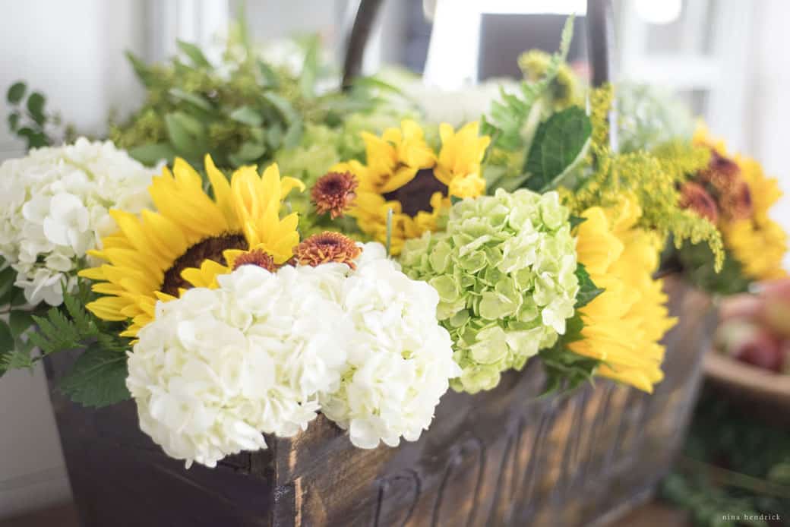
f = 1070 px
closer to camera (the green hydrangea @ (498, 280) vs the red apple @ (761, 351)) ... green hydrangea
longest side of the sunflower @ (189, 238) (centimeters) ... 17
breadth of the green hydrangea @ (498, 280) (centimeters) ... 14
distance the red apple @ (761, 351) to the sunflower @ (189, 238) (centimeters) ... 80
